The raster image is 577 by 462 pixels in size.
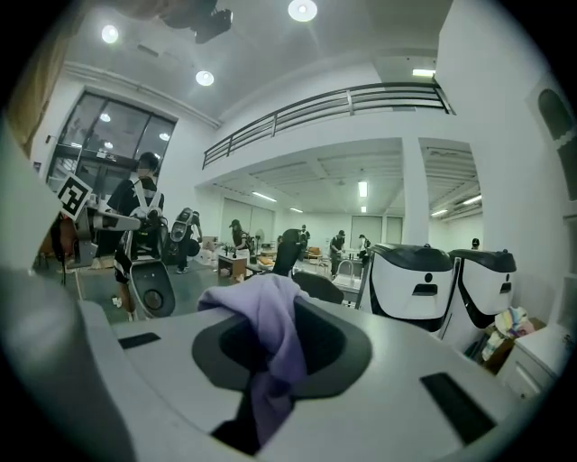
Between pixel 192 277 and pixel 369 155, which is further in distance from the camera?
pixel 192 277

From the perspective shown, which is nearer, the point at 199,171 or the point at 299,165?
the point at 299,165

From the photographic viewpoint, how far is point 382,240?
229.38 inches

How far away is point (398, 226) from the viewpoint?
5.61 metres

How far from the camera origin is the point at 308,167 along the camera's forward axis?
2948mm

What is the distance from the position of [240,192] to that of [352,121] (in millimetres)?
5256

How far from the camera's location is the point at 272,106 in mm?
2790

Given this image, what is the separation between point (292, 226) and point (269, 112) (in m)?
6.06

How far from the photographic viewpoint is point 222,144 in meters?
3.78

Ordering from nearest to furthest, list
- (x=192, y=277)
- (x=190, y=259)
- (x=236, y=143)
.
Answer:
(x=192, y=277) → (x=236, y=143) → (x=190, y=259)

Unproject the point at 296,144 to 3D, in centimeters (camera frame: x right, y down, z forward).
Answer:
(16.2, -136.1, 200.2)

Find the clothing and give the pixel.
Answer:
[276,334]

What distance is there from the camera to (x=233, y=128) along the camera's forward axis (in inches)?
143.41

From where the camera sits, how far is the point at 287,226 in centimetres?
830.8

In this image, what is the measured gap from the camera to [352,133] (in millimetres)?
1527

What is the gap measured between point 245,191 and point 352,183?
4143mm

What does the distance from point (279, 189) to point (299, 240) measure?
340.0 cm

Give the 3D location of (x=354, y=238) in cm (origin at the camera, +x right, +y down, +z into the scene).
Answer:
(350.9, 51.6, 651.2)
